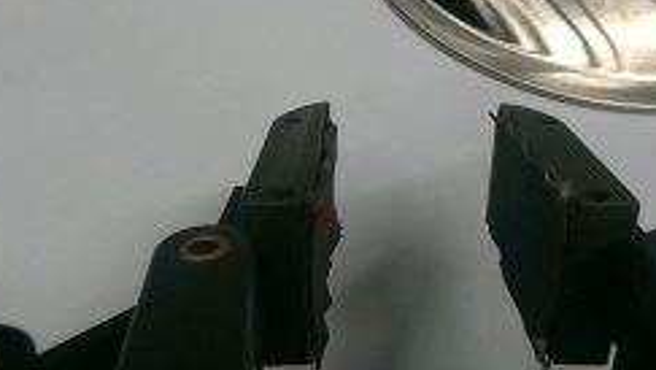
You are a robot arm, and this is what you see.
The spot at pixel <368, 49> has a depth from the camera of 159 mm.
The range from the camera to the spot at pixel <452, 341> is 116 mm.
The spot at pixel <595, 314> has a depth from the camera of 73 mm.
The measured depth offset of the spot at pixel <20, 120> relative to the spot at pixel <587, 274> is 78 mm.
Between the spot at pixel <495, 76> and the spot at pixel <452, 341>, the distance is 72 mm.
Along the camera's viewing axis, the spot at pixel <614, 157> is 137 mm out.
